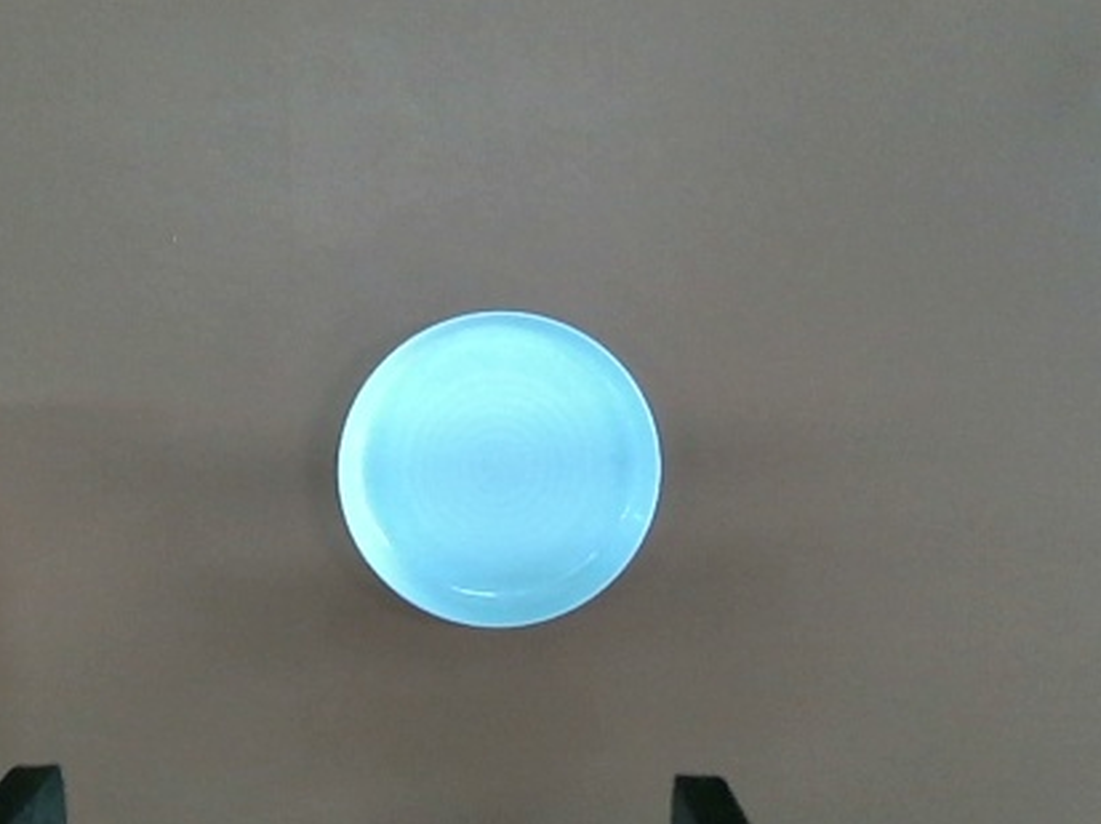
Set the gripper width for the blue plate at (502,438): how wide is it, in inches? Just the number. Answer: 7.2
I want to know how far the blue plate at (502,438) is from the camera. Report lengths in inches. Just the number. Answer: 23.7
